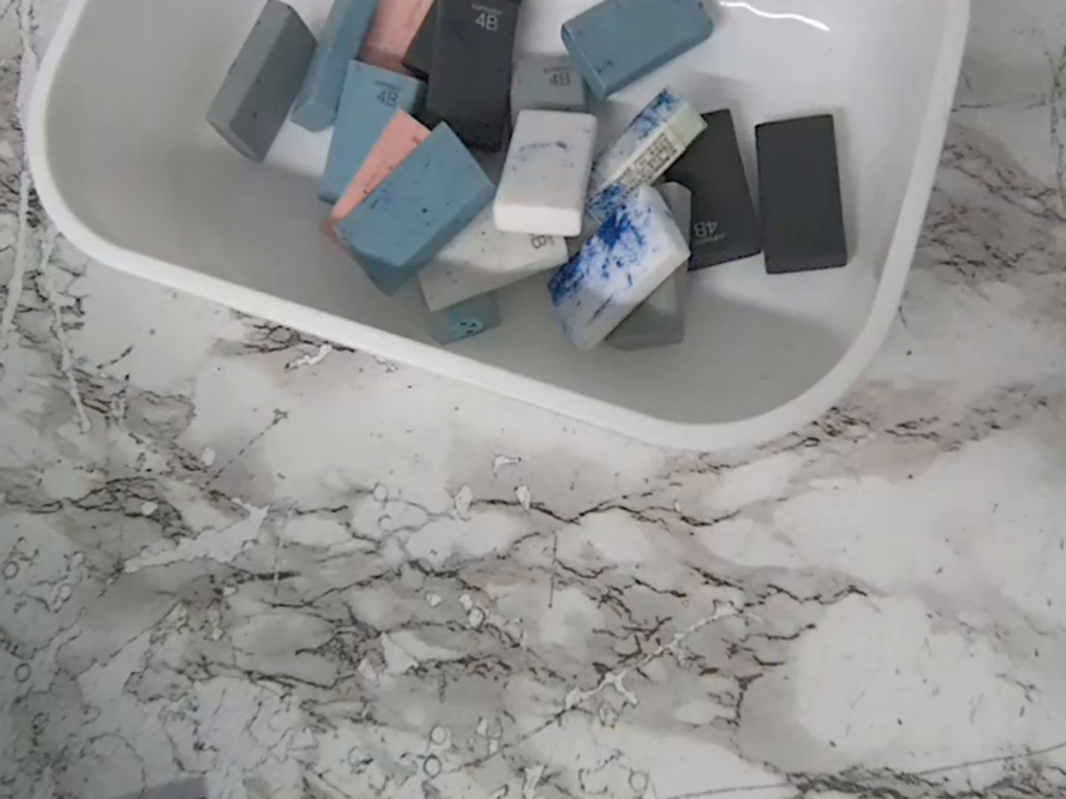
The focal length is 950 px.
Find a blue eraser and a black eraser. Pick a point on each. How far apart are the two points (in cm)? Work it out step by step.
Blue eraser: at (653, 20), depth: about 31.1 cm
Black eraser: at (794, 150), depth: about 29.9 cm
Difference across the image: about 6.1 cm
Depth difference = 31.1 - 29.9 = 1.2 cm
Distance = sqrt(difference across the image^2 + depth difference^2) = sqrt(6.1^2 + 1.2^2) = 6.2 cm
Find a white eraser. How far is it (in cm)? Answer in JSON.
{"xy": [549, 144], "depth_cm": 29.0}
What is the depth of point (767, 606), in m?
0.278
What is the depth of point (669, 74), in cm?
31.8
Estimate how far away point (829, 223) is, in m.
0.292
